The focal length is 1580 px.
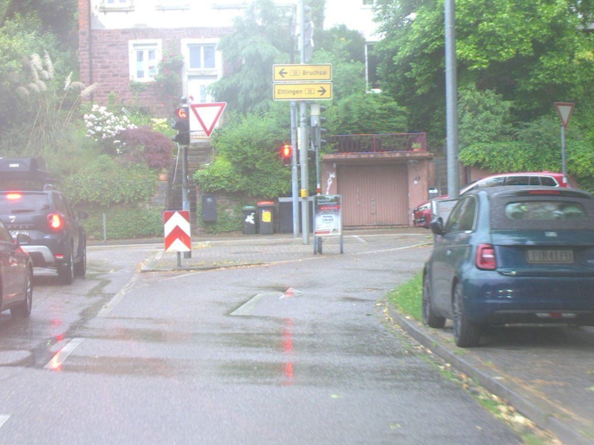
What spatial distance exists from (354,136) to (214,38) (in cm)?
848

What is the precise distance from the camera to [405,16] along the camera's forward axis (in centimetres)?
5709

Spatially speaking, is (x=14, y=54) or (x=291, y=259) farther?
(x=14, y=54)

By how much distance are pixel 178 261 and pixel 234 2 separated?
30.9 metres

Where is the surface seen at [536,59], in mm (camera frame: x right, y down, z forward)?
(8068, -5439, 53297)

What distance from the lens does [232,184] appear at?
51505 millimetres

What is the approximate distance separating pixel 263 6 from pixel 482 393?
4551 cm

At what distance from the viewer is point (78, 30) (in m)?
69.0

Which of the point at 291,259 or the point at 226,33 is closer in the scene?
the point at 291,259

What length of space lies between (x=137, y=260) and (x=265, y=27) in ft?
92.0

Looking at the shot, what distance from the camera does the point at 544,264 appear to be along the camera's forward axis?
1440 centimetres

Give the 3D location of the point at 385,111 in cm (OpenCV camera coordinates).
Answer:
(300, -371, 5331)

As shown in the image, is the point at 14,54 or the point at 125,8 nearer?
the point at 14,54

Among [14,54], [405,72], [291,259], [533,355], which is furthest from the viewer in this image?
[405,72]

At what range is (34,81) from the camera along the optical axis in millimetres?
54156

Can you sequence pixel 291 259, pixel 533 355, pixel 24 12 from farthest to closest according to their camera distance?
pixel 24 12 → pixel 291 259 → pixel 533 355

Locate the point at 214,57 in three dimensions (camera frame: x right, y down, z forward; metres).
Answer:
(-3.10, -6.19, 59.50)

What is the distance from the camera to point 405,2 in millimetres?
56373

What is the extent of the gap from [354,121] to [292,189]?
11.7ft

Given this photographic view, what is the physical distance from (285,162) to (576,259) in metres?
37.7

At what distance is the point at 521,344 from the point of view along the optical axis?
14878 millimetres

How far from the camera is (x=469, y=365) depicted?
46.1ft

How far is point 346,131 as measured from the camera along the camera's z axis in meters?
51.8
